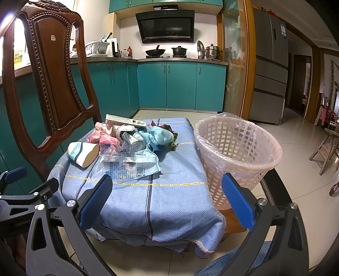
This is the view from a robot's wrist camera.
**Question:** If you stretched a string from the white lattice basket near (237,152) straight to the spot at (112,77), how long would it be?
1. 47.5 inches
2. 25.4 inches
3. 88.6 inches
**Answer:** 1.

**Question:** Compare the white lattice basket near (237,152) with the spot at (274,93): which one is closer to the camera?
1. the spot at (274,93)
2. the white lattice basket near (237,152)
**Answer:** 2.

**Question:** Is the spot at (140,99) in front of the spot at (112,77), as seen from the camera?
1. Yes
2. No
**Answer:** 2.

**Question:** what depth is the spot at (237,40) at
1. 43.5 inches
2. 24.1 inches
**Answer:** 1.

**Question:** At what distance from the camera does the spot at (183,154) appear?
1. 9.4 inches
2. 4.4 inches
3. 13.6 inches
4. 6.4 inches
**Answer:** 3.

**Question:** depth of the spot at (217,167)
1. 5.6 inches
2. 11.1 inches
3. 43.9 inches
4. 22.0 inches
**Answer:** 2.

